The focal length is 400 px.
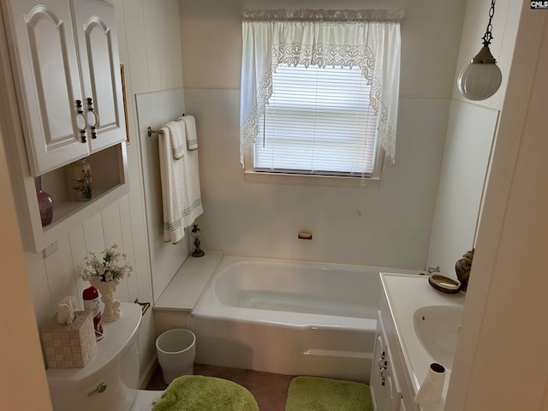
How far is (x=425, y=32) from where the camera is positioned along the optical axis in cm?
260

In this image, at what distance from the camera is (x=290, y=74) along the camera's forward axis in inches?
109

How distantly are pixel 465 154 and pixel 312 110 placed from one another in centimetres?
105

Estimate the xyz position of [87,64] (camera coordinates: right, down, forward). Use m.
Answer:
(-0.62, -0.47, 1.32)

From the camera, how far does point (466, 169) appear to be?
7.80ft

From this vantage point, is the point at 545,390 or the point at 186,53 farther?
the point at 186,53

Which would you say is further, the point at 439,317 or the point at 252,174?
the point at 252,174

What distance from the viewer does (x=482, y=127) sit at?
217cm

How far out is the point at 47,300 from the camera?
1493 mm

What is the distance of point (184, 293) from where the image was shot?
2.68 m

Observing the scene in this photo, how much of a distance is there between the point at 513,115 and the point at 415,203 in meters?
2.49

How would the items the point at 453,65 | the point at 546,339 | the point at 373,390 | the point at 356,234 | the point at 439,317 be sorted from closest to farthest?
the point at 546,339, the point at 439,317, the point at 373,390, the point at 453,65, the point at 356,234

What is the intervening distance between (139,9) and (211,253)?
183 centimetres

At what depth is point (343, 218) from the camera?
3074mm

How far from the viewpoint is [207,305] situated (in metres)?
2.60

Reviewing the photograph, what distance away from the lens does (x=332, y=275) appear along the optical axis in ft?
10.4

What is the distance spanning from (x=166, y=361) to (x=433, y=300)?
4.99ft

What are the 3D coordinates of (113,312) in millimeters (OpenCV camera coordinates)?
(-687, 456, 1710)

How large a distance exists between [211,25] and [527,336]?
2.73 metres

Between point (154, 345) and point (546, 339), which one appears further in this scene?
point (154, 345)

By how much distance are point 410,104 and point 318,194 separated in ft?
2.98

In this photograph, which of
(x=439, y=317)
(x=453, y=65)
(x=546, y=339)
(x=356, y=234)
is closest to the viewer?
(x=546, y=339)

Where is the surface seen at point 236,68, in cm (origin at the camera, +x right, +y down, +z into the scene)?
(-26, -96, 282)
